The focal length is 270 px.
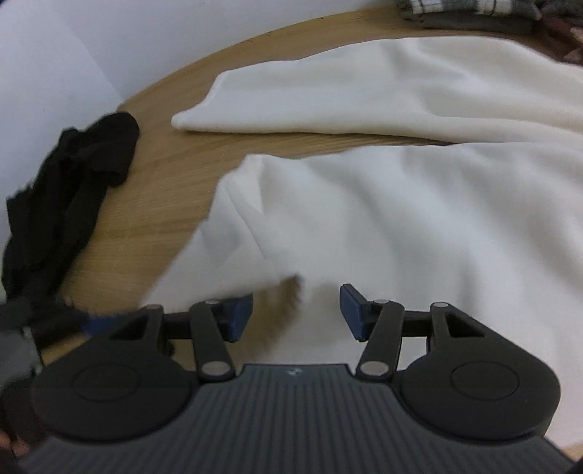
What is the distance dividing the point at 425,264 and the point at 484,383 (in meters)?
0.110

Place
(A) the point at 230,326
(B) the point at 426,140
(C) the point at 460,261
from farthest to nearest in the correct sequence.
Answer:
1. (B) the point at 426,140
2. (C) the point at 460,261
3. (A) the point at 230,326

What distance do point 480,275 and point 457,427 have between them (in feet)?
0.412

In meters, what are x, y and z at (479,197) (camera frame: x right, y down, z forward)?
(0.126, -0.036, 0.154)

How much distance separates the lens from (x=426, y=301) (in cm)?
14.3

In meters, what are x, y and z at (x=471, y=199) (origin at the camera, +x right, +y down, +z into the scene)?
(0.120, -0.035, 0.156)

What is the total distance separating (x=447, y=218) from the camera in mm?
156

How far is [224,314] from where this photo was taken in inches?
3.99

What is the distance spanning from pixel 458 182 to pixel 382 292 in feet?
0.317

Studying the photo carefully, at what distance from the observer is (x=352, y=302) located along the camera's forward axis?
0.378 ft

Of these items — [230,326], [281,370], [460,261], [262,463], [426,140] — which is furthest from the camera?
[426,140]

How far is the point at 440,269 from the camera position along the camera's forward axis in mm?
146

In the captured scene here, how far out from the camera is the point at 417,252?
0.154 m

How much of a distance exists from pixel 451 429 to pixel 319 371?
0.034 m

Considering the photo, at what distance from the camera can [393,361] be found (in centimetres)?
6.4

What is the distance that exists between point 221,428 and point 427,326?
3.12 inches

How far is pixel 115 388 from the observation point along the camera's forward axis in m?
0.047

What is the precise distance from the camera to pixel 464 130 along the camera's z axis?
0.612 feet

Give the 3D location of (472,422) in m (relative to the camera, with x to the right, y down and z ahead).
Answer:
(0.036, 0.035, 0.038)

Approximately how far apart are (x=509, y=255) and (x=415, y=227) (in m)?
0.068

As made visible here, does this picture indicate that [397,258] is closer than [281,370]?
No

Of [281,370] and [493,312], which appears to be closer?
[281,370]

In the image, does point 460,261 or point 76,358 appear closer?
point 76,358
